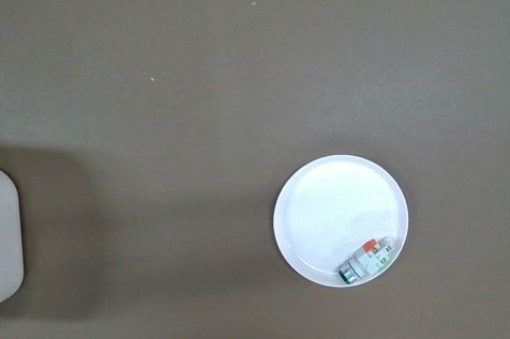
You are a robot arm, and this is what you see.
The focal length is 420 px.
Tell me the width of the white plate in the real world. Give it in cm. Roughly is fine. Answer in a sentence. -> From the image, the width of the white plate is estimated at 18 cm.
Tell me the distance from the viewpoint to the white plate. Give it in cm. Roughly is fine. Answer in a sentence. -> The scene depth at the white plate is 58 cm.
